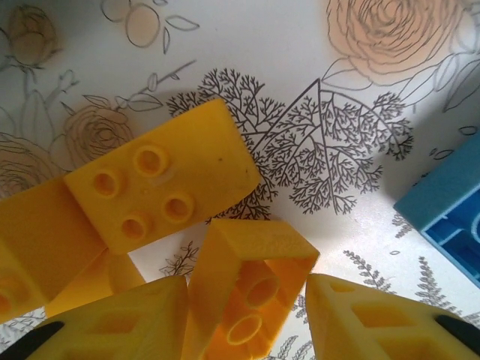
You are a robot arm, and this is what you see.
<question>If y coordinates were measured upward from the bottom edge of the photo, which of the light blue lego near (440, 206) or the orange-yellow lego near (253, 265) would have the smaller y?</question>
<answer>the orange-yellow lego</answer>
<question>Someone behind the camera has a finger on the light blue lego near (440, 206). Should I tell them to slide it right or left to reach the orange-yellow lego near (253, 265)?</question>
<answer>left</answer>
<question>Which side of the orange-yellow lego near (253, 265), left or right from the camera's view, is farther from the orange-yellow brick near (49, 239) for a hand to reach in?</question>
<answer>right</answer>
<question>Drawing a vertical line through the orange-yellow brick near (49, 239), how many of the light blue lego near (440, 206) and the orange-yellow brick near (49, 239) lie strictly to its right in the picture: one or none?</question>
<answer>one</answer>
